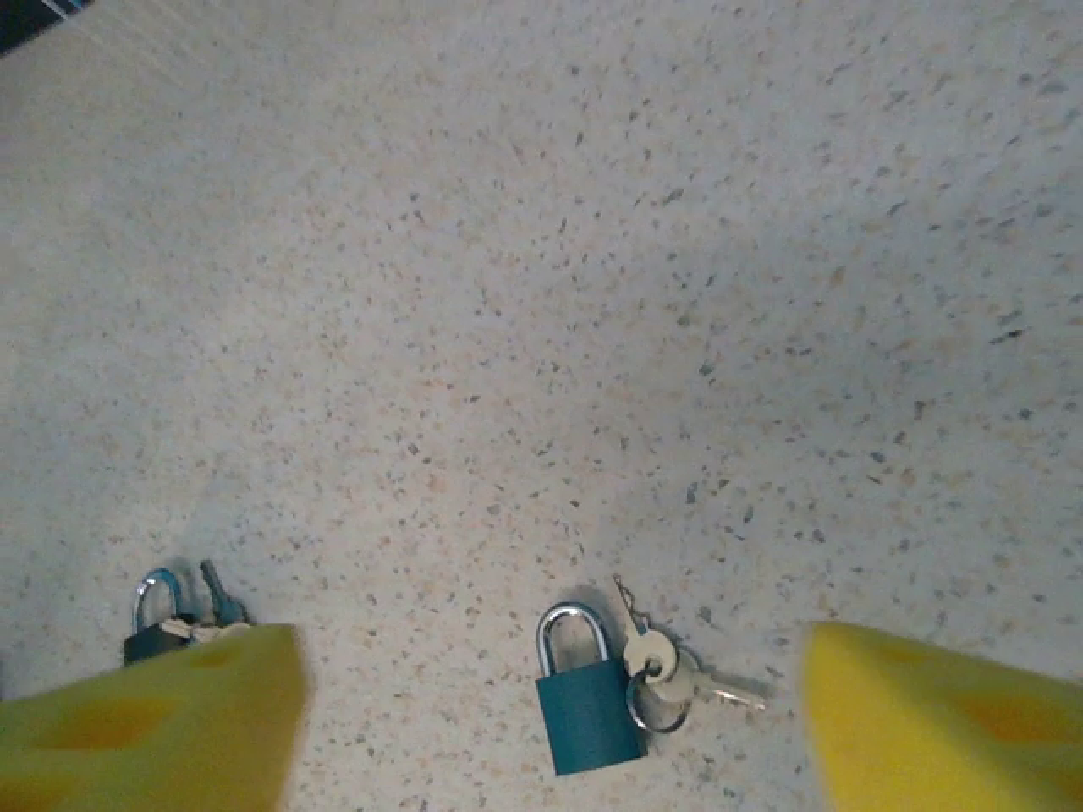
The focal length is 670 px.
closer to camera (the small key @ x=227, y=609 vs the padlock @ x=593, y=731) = padlock
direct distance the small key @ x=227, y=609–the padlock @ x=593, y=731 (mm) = 152
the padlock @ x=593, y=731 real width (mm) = 24
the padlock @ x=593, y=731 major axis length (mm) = 42
